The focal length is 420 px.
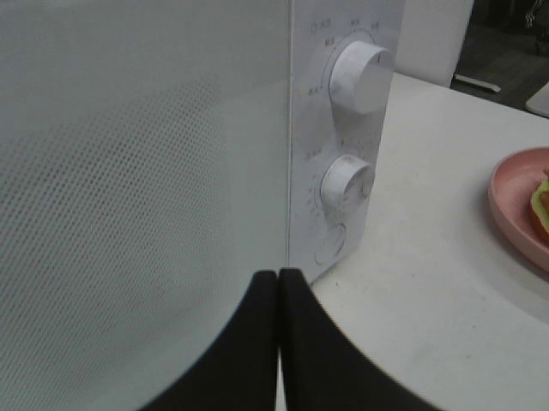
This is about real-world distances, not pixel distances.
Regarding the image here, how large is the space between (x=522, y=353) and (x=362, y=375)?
308mm

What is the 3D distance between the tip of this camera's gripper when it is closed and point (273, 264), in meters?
0.165

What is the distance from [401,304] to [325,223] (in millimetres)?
99

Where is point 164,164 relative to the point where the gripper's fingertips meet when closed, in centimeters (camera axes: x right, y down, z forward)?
(-4.7, -4.1, 6.3)

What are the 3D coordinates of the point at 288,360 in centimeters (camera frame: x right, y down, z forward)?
(0.3, 3.5, 8.7)

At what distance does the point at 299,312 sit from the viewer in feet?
0.302

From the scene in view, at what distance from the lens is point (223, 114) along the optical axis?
19.7 cm

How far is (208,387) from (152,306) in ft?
0.514

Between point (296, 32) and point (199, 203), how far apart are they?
97mm

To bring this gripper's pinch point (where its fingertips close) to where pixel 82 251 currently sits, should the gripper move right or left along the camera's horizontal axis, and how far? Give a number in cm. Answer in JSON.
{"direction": "left", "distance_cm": 7.6}

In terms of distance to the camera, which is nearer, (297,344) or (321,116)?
(297,344)

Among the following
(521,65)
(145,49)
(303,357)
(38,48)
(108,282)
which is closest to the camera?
(303,357)

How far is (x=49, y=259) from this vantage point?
16.2cm

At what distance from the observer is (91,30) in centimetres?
14.1

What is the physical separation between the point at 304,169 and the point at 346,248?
12.4 centimetres

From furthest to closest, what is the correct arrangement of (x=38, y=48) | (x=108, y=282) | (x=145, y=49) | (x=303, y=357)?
(x=108, y=282)
(x=145, y=49)
(x=38, y=48)
(x=303, y=357)

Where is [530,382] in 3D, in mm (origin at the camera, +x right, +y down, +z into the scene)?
(178, 135, 294)

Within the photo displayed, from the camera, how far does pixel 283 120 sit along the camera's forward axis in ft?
0.757

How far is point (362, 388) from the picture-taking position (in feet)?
0.216

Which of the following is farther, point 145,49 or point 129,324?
point 129,324

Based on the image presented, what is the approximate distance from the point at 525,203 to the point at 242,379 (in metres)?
0.449

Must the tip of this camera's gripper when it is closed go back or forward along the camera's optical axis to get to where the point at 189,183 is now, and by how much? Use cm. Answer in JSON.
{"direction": "forward", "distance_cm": 7.8}

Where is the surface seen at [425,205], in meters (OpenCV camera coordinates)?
(0.159, 0.020, 0.446)

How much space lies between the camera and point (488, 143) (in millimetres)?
543

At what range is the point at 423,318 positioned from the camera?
335 millimetres

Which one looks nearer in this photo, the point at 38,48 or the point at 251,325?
the point at 251,325

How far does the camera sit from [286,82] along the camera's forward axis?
22.0 cm
